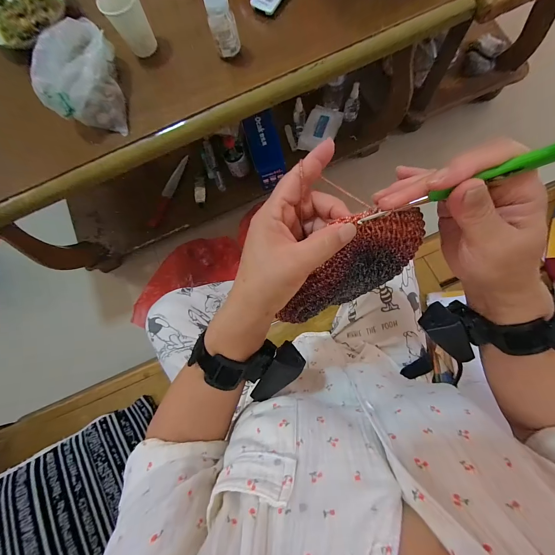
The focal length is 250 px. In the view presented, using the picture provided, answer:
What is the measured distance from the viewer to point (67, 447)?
46.9 cm

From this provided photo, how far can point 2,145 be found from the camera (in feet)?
2.299

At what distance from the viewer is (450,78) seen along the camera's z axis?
0.769 m

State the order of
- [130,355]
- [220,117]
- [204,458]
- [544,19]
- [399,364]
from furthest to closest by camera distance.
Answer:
1. [130,355]
2. [544,19]
3. [220,117]
4. [399,364]
5. [204,458]

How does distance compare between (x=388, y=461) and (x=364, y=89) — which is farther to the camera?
(x=364, y=89)

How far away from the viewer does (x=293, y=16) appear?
0.496 metres

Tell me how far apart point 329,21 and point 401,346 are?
0.631 metres

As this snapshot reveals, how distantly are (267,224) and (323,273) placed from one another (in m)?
0.060

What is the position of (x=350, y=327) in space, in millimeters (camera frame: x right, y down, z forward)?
(134, 91, 465)

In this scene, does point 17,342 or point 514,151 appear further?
point 17,342

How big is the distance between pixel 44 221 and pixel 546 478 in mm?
1423

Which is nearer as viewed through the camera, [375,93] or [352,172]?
[375,93]

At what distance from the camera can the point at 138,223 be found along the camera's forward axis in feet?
2.984

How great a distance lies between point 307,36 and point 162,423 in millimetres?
701

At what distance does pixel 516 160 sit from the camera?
0.139m

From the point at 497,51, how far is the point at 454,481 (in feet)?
3.727

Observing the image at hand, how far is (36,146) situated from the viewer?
76.8 cm

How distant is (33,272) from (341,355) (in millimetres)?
1136

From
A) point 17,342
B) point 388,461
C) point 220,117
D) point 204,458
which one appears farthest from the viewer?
point 17,342

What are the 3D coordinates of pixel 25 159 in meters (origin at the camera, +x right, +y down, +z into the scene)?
(-0.736, -0.344, 0.742)

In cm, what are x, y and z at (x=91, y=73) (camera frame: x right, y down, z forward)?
(-32.1, -35.2, 43.9)

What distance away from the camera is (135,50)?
483 mm

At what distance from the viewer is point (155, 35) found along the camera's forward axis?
1.653 ft
